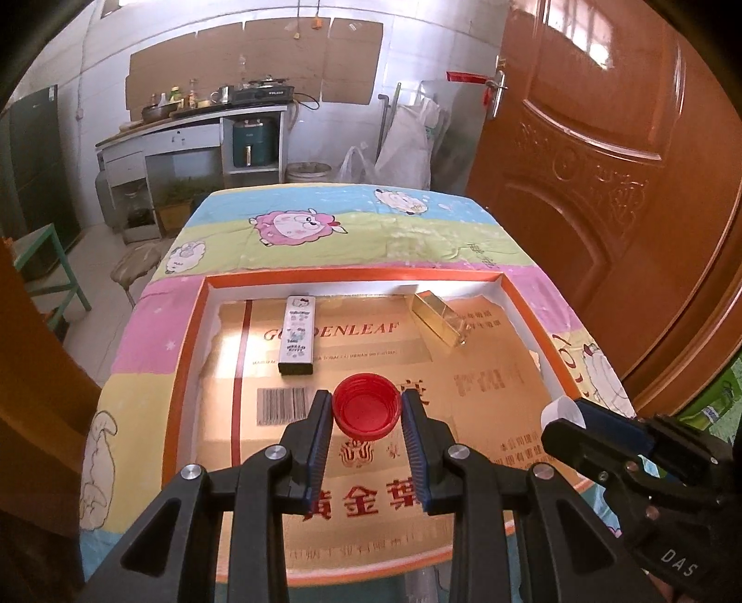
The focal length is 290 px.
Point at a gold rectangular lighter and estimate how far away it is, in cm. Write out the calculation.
Pixel: (438, 319)
Edges: (430, 329), (449, 306)
Span in pixels = sqrt((449 - 430)^2 + (329 - 306)^2) = 30 px
Real span ≈ 2.6 cm
Depth = focal length * real span / span in pixels = 290 * 2.6 / 30 = 25.1 cm
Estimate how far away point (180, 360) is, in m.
0.162
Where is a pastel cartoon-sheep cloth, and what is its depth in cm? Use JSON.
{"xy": [324, 227], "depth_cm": 36.4}
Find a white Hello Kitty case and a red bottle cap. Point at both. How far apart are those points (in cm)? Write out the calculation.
White Hello Kitty case: at (297, 335), depth ≈ 21.1 cm
Red bottle cap: at (366, 408), depth ≈ 12.5 cm
Offset in the image plane ≈ 6.1 cm
Depth offset = 21.1 - 12.5 = 8.6 cm
Straight-line distance = sqrt(offset in the image plane^2 + depth offset^2) = sqrt(6.1^2 + 8.6^2) = 10.5 cm
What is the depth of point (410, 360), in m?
0.221
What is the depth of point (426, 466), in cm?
7.5
